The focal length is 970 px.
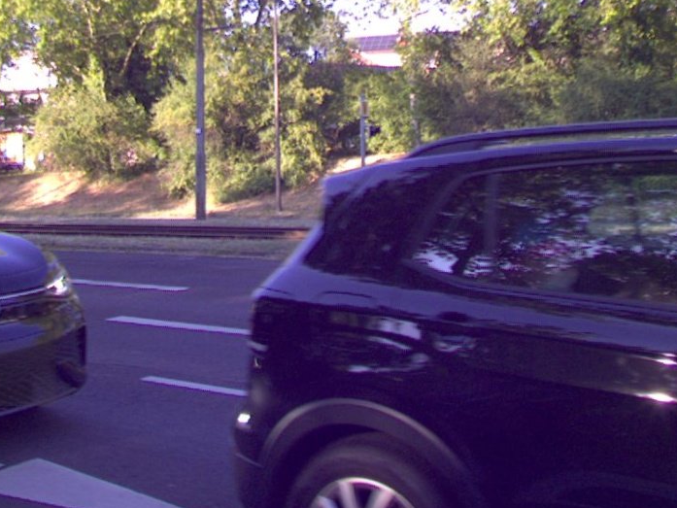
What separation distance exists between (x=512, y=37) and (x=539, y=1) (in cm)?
250

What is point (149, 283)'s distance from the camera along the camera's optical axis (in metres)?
13.8

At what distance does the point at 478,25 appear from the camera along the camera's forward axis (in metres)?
41.3

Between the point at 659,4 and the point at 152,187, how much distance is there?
28.1 m

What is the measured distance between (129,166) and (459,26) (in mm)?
22596

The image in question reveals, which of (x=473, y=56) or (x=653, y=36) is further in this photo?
(x=473, y=56)

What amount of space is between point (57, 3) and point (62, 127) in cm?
834

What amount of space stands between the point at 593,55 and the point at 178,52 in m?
24.0

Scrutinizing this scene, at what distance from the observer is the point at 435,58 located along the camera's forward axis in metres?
50.3

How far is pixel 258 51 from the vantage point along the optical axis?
51.5 m

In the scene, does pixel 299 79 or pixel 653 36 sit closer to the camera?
pixel 653 36

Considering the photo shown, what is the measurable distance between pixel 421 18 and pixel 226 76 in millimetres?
9735

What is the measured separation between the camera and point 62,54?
181 feet

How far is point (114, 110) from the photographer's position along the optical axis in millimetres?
62613

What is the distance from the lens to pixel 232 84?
46.4 metres

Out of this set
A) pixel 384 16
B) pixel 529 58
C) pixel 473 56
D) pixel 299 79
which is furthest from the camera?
pixel 299 79

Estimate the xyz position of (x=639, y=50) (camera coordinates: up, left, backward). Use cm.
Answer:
(791, -1194, -3895)

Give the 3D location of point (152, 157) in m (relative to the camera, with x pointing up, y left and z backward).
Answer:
(4.83, 9.69, -49.31)

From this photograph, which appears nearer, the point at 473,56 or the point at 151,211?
the point at 473,56

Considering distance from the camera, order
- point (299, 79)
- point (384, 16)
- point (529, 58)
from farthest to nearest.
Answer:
point (299, 79)
point (529, 58)
point (384, 16)

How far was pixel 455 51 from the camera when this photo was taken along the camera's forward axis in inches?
1703

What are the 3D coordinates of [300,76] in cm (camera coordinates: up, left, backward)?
(976, 216, -5410)

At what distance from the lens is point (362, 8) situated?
162ft
